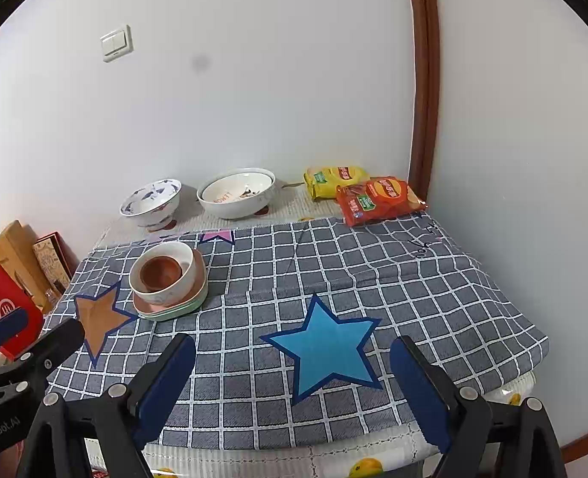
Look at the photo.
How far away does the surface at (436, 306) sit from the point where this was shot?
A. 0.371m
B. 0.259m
A. 0.371m
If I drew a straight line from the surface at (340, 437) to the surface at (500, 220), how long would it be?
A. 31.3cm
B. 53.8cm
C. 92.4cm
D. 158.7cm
B. 53.8cm
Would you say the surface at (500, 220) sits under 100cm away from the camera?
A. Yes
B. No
A. Yes
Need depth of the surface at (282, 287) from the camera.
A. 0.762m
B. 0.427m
B. 0.427m
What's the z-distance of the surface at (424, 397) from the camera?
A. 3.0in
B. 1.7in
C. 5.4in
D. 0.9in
A. 3.0in
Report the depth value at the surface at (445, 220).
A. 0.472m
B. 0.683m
B. 0.683m
